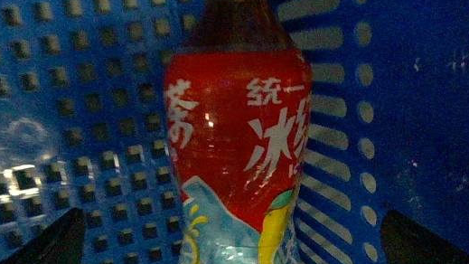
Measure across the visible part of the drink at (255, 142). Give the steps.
Actual size: about 5.7 cm
Opposite edges: (168, 142), (305, 142)
Apparent size = 305 - 168 = 137 px
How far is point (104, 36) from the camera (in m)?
0.17
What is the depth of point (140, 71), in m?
0.18
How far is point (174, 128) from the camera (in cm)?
14.7
